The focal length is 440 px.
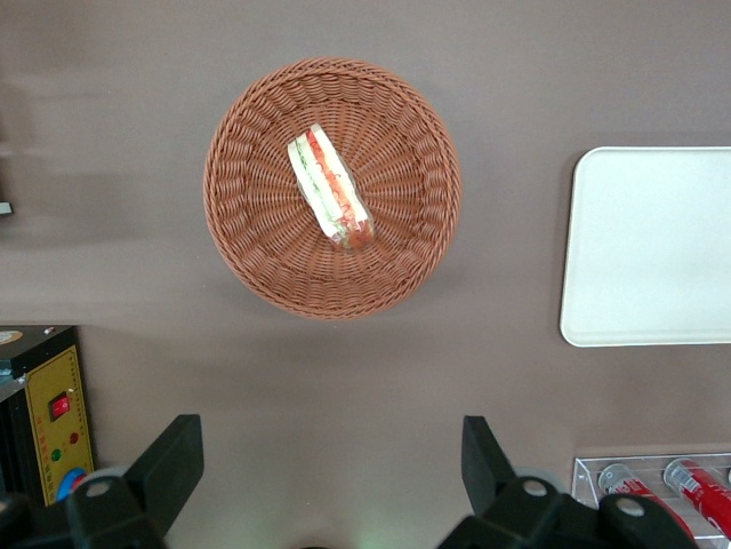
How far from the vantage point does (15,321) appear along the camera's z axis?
574 mm

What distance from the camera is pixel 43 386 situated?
0.513m

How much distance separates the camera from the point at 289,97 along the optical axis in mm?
504

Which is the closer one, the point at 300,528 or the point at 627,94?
the point at 627,94

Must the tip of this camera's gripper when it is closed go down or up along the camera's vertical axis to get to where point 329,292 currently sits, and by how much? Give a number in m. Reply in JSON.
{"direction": "up", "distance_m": 0.038}

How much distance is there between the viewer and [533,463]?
0.654 m

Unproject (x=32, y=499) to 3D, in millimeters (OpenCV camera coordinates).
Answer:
(-380, 247, 500)

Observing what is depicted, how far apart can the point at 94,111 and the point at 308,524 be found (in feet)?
2.062

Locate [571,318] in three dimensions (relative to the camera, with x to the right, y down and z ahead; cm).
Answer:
(27.8, 5.2, 60.5)

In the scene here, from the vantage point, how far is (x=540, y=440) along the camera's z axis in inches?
25.43

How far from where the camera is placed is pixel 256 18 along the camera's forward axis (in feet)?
1.678

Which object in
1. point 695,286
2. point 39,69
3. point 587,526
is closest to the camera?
point 587,526

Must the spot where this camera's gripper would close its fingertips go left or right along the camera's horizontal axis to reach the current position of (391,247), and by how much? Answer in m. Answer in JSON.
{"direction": "right", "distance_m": 0.041}

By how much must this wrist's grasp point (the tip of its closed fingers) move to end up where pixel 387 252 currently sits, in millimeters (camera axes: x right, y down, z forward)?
(36, -88, 403)

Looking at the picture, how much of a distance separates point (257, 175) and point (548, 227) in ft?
1.240

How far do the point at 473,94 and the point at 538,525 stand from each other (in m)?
0.536

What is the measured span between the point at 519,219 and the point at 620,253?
148 mm

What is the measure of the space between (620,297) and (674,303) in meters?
0.078

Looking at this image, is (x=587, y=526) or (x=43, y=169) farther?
(x=43, y=169)

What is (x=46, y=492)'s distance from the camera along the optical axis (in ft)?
1.703

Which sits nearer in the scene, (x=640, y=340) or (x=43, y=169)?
(x=43, y=169)

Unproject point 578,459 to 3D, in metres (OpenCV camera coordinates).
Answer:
(0.312, 0.266, 0.655)

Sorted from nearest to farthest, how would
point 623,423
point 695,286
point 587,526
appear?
point 587,526
point 695,286
point 623,423

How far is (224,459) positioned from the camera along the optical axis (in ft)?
2.067

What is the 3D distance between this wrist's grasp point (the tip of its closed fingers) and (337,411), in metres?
0.478

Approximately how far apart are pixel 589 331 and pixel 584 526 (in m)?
0.574

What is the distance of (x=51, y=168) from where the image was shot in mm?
536
